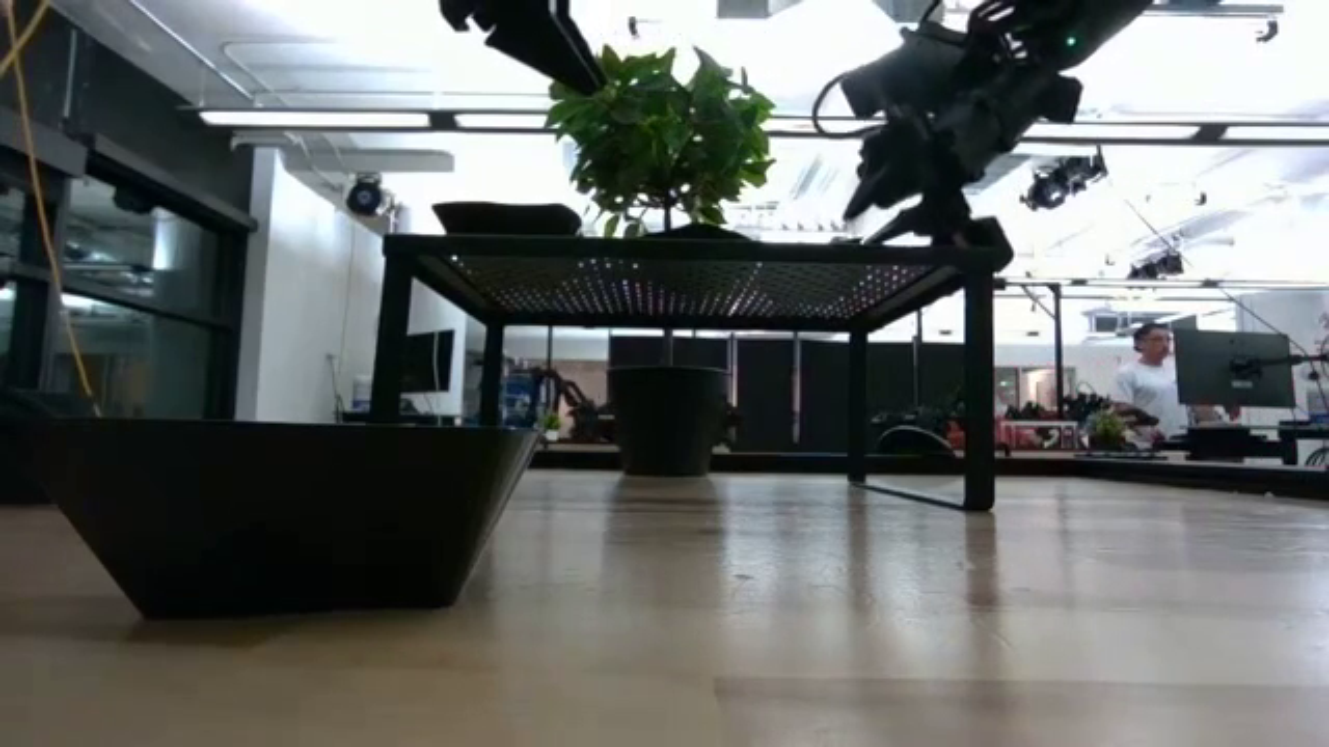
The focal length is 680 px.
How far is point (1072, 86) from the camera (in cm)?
51.6
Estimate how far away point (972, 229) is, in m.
0.535
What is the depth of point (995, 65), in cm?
55.4
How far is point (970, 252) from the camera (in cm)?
53.9
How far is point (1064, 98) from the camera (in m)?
0.527
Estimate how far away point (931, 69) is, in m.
0.560
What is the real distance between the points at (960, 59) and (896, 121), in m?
0.106
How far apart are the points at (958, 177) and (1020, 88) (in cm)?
8.3
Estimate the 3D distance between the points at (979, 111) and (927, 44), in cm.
10.0
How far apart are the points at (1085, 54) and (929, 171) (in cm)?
16.2
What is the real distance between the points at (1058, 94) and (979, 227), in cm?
12.1
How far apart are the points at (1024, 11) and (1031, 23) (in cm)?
1.0
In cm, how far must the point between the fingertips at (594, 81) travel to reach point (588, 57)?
2.4
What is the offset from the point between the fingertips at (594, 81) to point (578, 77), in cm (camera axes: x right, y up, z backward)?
-1.0, -0.7, 2.2
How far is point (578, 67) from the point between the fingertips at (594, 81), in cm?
2.8
